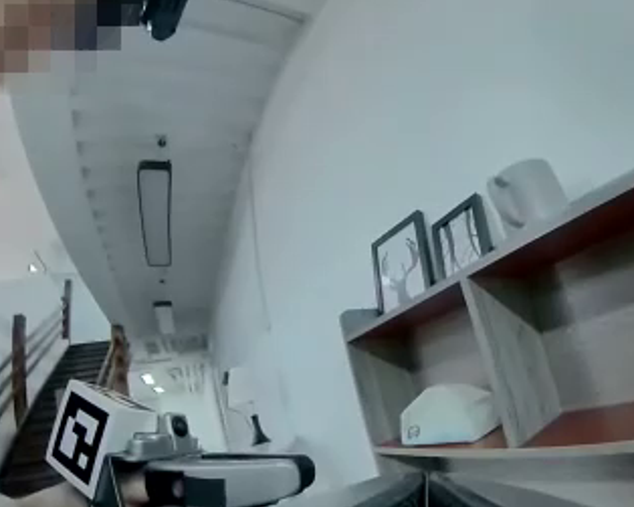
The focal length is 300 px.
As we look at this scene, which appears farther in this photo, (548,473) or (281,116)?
(281,116)

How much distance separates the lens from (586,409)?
0.24 metres

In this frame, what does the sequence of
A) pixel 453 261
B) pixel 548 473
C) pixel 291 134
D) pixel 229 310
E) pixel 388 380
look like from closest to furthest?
1. pixel 548 473
2. pixel 453 261
3. pixel 388 380
4. pixel 291 134
5. pixel 229 310

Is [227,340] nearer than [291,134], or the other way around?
[291,134]

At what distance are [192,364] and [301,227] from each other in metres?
4.39

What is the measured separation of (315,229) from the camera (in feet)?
3.46

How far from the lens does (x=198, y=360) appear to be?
15.654ft

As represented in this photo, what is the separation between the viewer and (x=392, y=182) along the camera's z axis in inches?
26.81

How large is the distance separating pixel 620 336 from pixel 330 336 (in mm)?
791

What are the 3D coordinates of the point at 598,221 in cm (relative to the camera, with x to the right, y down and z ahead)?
(25.8, -4.8, 21.5)

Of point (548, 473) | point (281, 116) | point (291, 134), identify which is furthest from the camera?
point (281, 116)

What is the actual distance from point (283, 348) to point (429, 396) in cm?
104.5

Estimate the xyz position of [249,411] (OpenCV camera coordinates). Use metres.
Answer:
(-0.360, 0.721, 1.390)

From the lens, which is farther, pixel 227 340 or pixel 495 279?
pixel 227 340

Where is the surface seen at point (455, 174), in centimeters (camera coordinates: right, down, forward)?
(23.3, -14.9, 51.0)

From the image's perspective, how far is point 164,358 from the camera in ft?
15.38

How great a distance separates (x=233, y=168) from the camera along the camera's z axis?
2408 mm

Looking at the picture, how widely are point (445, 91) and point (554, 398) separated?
0.58m

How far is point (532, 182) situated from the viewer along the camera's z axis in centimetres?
28.2

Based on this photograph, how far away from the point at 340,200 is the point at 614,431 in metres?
0.84

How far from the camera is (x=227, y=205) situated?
9.056 feet

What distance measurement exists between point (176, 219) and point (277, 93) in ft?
5.13

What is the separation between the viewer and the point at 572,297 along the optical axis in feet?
0.97
